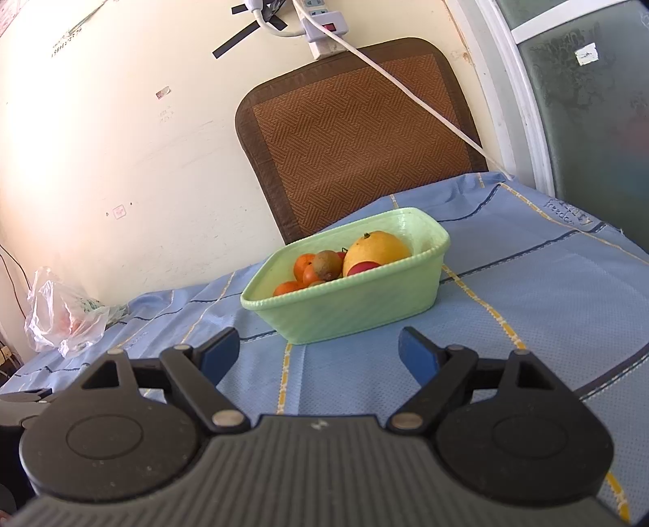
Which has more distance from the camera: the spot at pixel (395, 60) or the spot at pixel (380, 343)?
spot at pixel (395, 60)
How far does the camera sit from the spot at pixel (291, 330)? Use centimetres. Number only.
23
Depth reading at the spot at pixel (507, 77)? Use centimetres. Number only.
36
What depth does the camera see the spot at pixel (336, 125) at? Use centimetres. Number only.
45
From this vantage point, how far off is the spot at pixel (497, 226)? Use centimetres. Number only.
31
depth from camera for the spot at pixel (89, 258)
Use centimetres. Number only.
57
